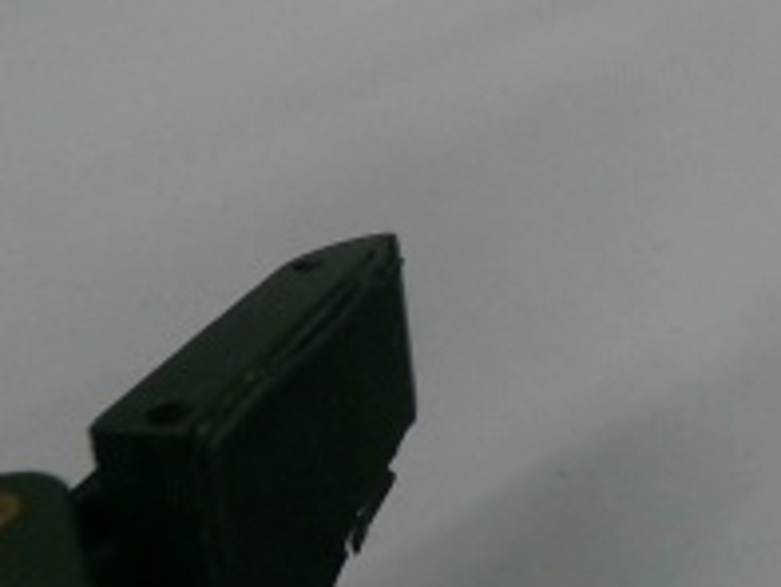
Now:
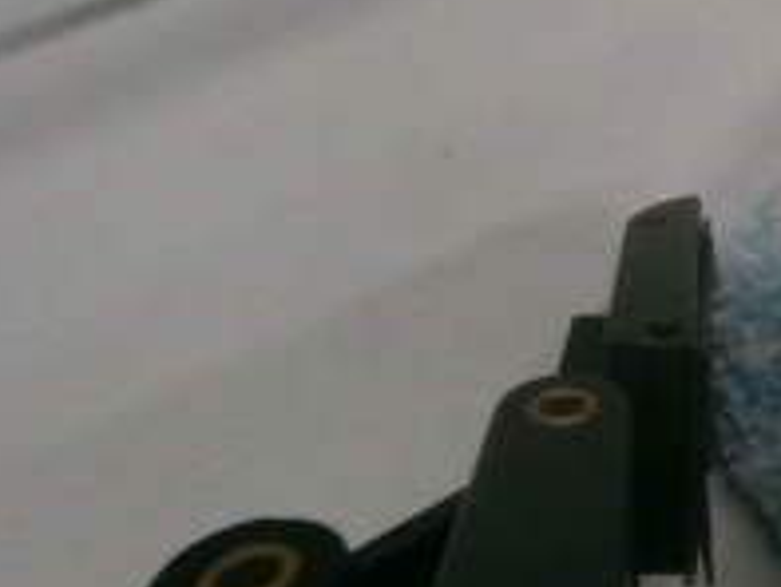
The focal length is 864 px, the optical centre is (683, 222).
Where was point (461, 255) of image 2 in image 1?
out of view
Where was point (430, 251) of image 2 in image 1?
out of view
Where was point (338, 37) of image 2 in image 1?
out of view
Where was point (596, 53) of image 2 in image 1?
out of view
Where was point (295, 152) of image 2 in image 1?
out of view
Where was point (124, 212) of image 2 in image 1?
out of view
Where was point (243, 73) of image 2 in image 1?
out of view
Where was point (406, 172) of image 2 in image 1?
out of view
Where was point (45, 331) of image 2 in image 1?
out of view
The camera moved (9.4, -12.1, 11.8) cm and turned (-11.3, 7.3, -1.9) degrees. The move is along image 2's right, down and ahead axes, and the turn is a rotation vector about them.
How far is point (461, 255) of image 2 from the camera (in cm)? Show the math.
In image 1: out of view, so can't triangulate
Depth ≈ 11.0 cm
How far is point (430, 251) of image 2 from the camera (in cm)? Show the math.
In image 1: out of view, so can't triangulate
Depth ≈ 11.0 cm
